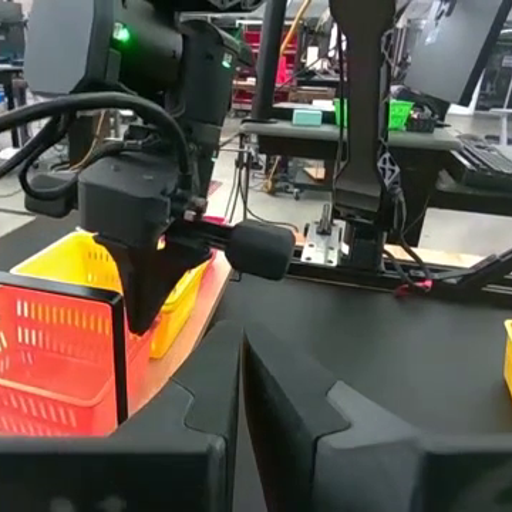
In this wrist-cam shot, should you move up or down to point straight at the orange basket at x=10, y=363?
down

left/right distance from the fingertips to the orange basket at x=10, y=363
Measure in cm. Digits only. Count right as positive.
-17.7

how much further forward from the gripper tips to the orange basket at x=10, y=363
Measure in cm. Digits only.
25.1

